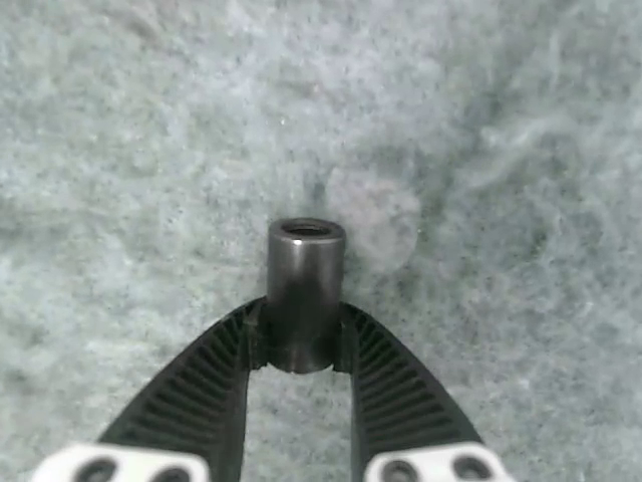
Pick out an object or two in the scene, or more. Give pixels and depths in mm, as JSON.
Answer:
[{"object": "dark held sleeve", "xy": [306, 272], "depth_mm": 109}]

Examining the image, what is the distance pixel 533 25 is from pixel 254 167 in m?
0.085

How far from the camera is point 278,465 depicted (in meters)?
0.137

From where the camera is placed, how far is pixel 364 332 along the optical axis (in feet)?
0.372

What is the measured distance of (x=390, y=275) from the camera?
13.1 centimetres

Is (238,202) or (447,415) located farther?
(238,202)

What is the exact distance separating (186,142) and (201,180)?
11 mm

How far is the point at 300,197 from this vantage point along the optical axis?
5.03 inches

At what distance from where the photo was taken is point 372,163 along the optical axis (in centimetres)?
12.7

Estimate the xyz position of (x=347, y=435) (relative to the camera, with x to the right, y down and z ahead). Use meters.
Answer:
(0.005, 0.058, 0.136)

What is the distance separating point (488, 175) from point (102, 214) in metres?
0.109

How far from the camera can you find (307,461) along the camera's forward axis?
137mm

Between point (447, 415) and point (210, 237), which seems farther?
point (210, 237)

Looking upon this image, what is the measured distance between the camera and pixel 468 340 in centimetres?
13.3

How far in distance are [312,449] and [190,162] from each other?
0.301 ft

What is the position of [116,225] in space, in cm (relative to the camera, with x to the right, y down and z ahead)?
(-6.0, -0.5, 12.8)

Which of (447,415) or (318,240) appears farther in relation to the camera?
(318,240)

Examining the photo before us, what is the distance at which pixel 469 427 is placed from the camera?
85mm
